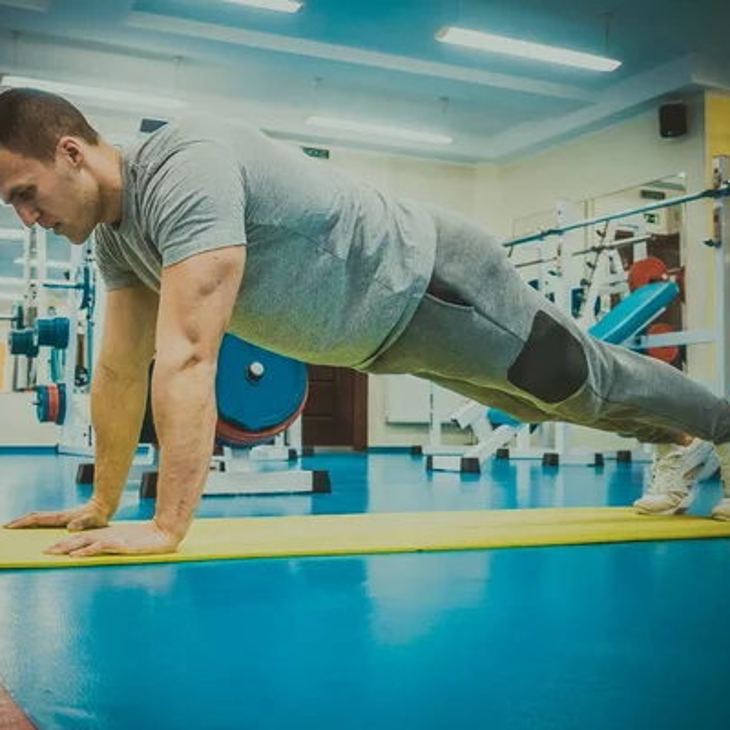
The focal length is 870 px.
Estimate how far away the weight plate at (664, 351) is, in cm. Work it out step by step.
Edges: (664, 322), (664, 361)
Physical span ≈ 26.7 cm
Apparent span = 361 - 322 = 39 px
Distance from the camera = focal length · physical span / apparent span = 870 · 26.7 / 39 = 595.6 cm
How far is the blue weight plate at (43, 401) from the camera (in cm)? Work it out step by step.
Edges: (42, 385), (43, 422)
Physical span ≈ 20.3 cm
Apparent span = √((43 - 42)² + (422 - 385)²) = 37 px
Distance from the camera = focal length · physical span / apparent span = 870 · 20.3 / 37 = 477.3 cm
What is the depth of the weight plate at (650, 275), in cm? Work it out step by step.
Edges: (627, 279), (666, 267)
Physical span ≈ 29.5 cm
Apparent span = √((666 - 627)² + (279 - 267)²) = 41 px
Distance from the camera = focal length · physical span / apparent span = 870 · 29.5 / 41 = 626.0 cm
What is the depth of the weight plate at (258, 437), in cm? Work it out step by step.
Edges: (215, 434), (302, 411)
Physical span ≈ 32.2 cm
Apparent span = √((302 - 215)² + (434 - 411)²) = 90 px
Distance from the camera = focal length · physical span / apparent span = 870 · 32.2 / 90 = 311.3 cm
